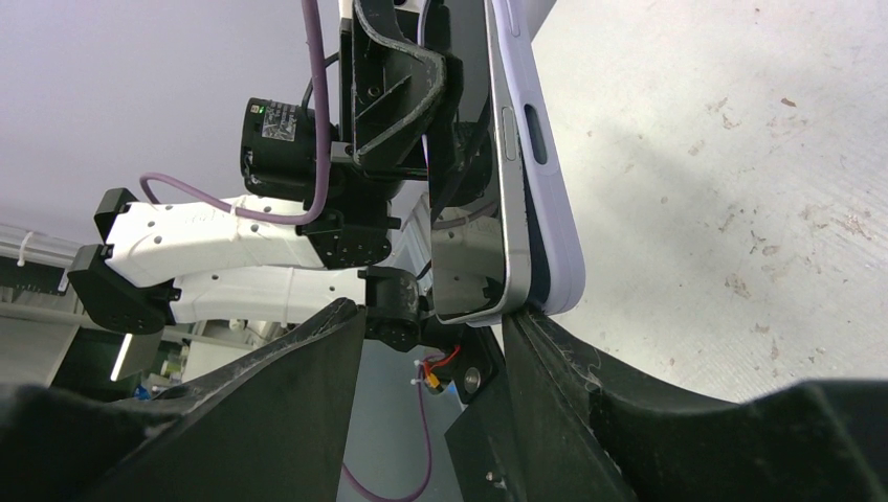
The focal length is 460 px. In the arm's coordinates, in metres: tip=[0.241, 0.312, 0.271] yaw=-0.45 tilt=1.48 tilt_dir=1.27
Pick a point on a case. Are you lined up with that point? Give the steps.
Case: at (550, 209)
Where the gripper would land if it went straight down: (800, 399)
Gap right in the picture ~ 0.044 m (measured in the arm's xy plane; from this camera angle, the point appears left of the landing spot)
Gap up in the picture ~ 0.018 m
Picture right, in the arm's axes = (cos(yaw), sin(yaw)) = (cos(-0.45), sin(-0.45)) = (0.900, -0.435)
Picture up, in the arm's axes = (-sin(yaw), cos(yaw)) = (0.435, 0.900)
Move = gap right * picture right + gap up * picture up = 0.044 * (0.900, -0.435) + 0.018 * (0.435, 0.900) = (0.047, -0.003) m
New position = tip + move = (0.241, 0.312) + (0.047, -0.003) = (0.288, 0.309) m
Distance to move = sqrt(0.047**2 + (-0.003)**2) = 0.047 m
Lined up (within 0.02 m)? 0.047 >= 0.02, so no
